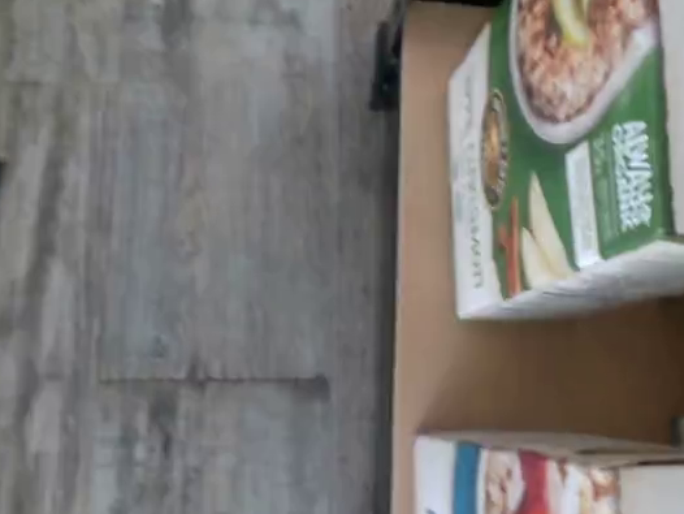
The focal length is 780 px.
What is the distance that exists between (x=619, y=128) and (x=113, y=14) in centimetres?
37.7

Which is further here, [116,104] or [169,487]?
[116,104]

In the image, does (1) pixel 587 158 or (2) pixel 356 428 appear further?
(2) pixel 356 428

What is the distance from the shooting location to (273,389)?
461 millimetres

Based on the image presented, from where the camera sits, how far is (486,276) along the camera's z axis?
0.337 m

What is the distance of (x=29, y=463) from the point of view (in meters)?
0.442

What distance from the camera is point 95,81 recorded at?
1.614 ft

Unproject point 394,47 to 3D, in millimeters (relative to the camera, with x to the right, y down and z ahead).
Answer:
(29, -115, 434)

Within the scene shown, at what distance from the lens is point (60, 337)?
458 millimetres

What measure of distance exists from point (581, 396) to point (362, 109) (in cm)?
22.4

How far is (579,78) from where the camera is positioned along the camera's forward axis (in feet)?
0.804

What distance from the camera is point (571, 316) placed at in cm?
38.4

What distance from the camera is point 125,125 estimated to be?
48.7 centimetres

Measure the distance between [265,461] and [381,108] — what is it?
8.90 inches

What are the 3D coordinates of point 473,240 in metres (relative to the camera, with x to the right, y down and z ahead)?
(0.060, -0.008, 0.356)

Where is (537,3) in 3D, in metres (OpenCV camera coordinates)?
(0.070, -0.091, 0.283)

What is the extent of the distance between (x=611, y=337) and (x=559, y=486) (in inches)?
8.21

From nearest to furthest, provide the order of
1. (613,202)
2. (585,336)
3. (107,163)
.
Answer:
(613,202) < (585,336) < (107,163)

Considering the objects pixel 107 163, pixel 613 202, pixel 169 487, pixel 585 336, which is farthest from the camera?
pixel 107 163

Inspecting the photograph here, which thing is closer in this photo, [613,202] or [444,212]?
[613,202]

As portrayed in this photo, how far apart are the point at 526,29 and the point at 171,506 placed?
31.6cm

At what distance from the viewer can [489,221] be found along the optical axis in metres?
0.332

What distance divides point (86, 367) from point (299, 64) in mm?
226
